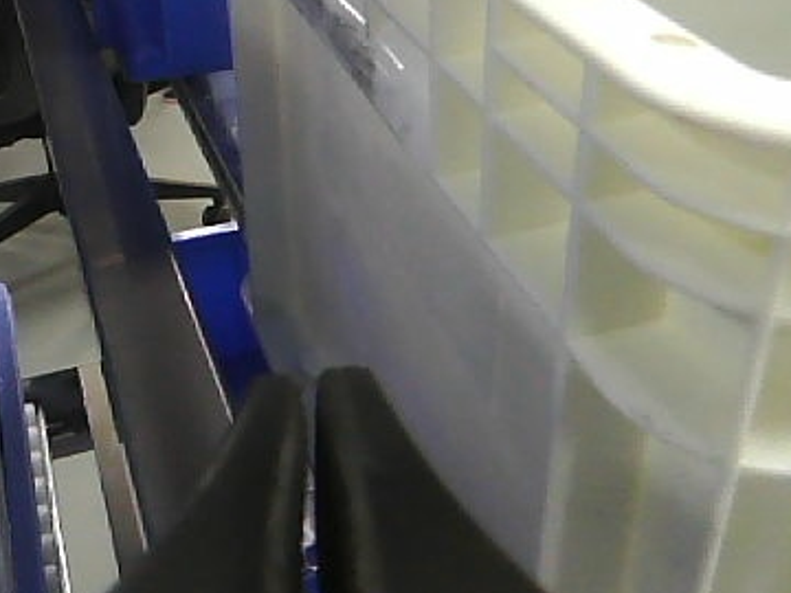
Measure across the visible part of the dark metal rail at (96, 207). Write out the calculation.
True span ≈ 3.8 cm
Edges: (67, 216), (151, 193)
Apparent span = sqrt((151 - 67)^2 + (216 - 193)^2) = 87 px
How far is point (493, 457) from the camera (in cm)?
21.2
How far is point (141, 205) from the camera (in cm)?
48.2
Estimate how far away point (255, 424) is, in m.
0.10
